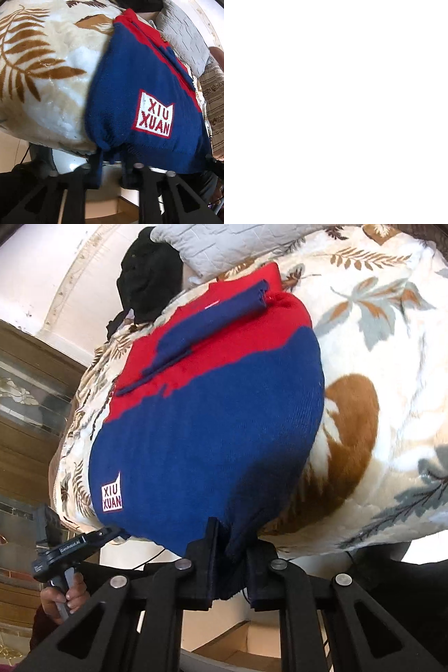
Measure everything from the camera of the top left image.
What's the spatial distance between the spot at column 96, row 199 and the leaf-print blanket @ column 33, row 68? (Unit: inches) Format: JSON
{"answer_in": 22.7}
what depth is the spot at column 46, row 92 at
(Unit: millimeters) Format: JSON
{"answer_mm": 77}
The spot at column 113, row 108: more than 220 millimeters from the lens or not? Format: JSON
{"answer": false}
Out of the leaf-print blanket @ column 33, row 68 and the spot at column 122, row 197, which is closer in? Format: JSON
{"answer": "leaf-print blanket @ column 33, row 68"}
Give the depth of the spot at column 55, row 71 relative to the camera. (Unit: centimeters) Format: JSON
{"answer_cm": 7.6}
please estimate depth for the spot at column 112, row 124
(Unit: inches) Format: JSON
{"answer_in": 3.7}
